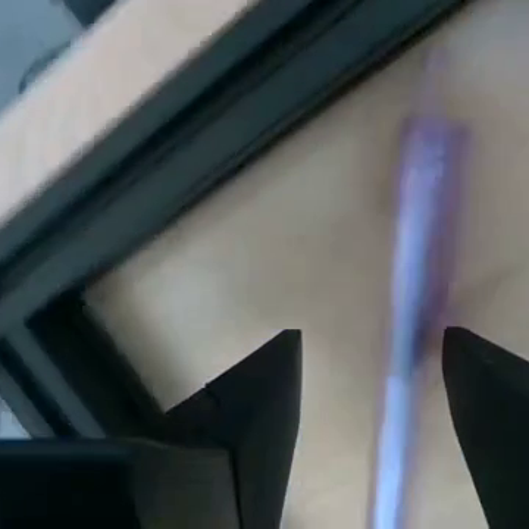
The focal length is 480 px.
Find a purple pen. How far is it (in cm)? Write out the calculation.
Location: (435, 134)
Endpoints: (391, 290), (444, 296)
Size in the image = √((444 − 391)² + (296 − 290)²) = 53 px
Physical size ≈ 1.2 cm
Distance = focal length × physical size ÷ size in the image = 480 × 1.2 ÷ 53 = 10.9 cm
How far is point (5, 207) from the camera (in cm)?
12.3
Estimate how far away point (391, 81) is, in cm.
9.9
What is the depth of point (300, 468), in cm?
12.6
